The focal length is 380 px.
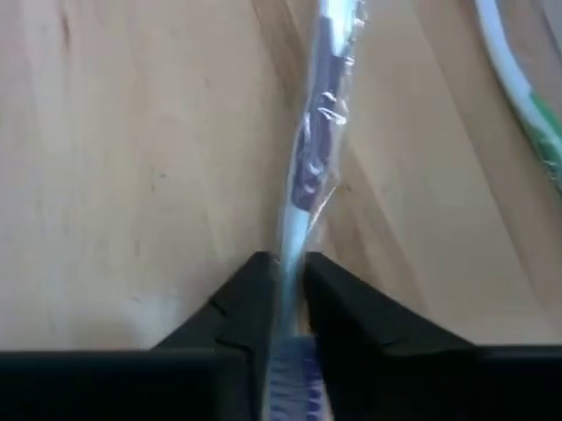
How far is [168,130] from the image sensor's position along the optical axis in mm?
111

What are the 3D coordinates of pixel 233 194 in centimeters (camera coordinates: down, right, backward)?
(-0.5, -1.4, -10.8)

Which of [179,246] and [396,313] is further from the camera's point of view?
[179,246]

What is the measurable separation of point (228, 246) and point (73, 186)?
0.047m

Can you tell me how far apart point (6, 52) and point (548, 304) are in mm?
177

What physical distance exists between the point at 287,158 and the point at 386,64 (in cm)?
4.7

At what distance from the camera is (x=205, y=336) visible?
6.1 centimetres

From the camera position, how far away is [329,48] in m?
0.112

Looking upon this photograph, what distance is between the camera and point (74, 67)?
0.112 meters

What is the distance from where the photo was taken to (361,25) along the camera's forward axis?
12.5 centimetres

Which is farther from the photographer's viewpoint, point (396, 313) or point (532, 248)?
point (532, 248)

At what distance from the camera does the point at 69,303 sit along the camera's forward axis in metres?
0.098

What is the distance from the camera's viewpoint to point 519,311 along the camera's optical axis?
111 mm

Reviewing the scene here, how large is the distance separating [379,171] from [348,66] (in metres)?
0.034

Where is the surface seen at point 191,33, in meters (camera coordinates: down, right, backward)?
(-0.056, -0.028, -0.118)

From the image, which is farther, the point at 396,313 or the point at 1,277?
the point at 1,277

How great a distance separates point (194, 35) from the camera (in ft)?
0.388
